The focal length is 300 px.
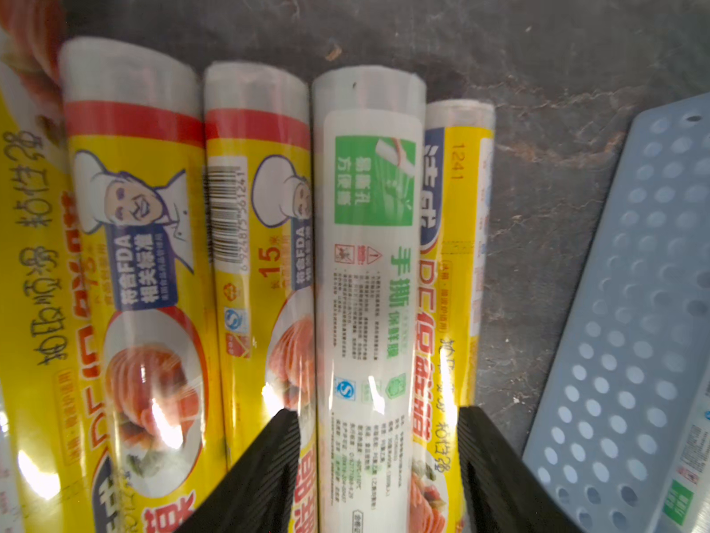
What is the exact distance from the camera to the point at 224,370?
5.00 inches

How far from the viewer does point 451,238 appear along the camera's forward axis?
14.3cm

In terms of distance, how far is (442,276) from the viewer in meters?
0.147

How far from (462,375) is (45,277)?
174mm

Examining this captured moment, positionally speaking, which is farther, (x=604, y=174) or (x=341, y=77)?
(x=604, y=174)

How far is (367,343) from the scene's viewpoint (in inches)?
5.07

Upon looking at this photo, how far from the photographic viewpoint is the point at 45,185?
103 millimetres

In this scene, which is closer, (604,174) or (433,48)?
(433,48)

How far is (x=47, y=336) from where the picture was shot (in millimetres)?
108

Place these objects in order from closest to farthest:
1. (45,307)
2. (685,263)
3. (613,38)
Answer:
(45,307) < (685,263) < (613,38)

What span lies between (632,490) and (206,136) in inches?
10.57

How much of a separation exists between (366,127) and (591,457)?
0.743 feet

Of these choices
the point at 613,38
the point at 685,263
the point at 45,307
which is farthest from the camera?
the point at 613,38

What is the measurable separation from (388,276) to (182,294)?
7.9cm

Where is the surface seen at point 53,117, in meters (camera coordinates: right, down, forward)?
(-0.098, -0.046, 0.102)

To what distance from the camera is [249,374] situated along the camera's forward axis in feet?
0.409

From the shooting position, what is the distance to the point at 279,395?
0.128m

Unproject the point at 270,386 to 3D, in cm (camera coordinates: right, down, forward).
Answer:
(-3.5, 4.6, 12.6)

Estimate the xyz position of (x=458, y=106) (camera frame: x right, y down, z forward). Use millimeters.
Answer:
(48, -69, 132)

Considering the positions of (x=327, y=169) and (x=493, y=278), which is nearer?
(x=327, y=169)

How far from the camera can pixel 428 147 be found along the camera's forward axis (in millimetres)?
138

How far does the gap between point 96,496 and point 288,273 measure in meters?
0.107

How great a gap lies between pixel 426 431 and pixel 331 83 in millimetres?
167
